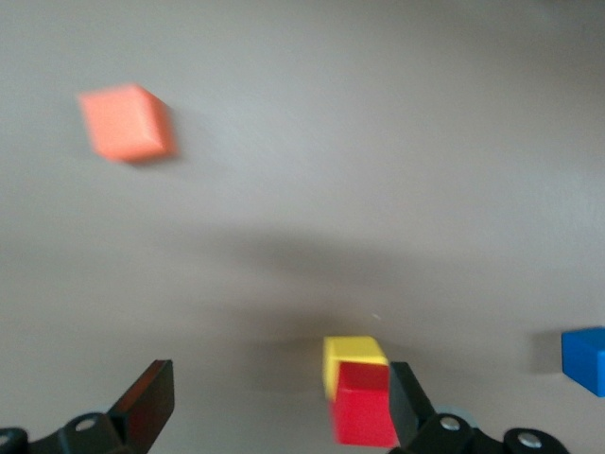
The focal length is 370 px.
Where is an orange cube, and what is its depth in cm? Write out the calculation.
Position in the image: (125, 121)
Edges: (88, 134), (170, 116)
Size in the image = √((170 - 88)² + (134 - 116)²) = 84 px
Actual size ≈ 7.5 cm
Depth = focal length · actual size / size in the image = 370 · 7.5 / 84 = 33.0 cm
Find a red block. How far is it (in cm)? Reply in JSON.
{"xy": [364, 413], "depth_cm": 28.0}
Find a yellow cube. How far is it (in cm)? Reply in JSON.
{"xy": [352, 356], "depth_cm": 34.0}
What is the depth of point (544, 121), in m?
0.37
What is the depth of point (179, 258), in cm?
36.7
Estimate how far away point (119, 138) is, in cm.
30.3
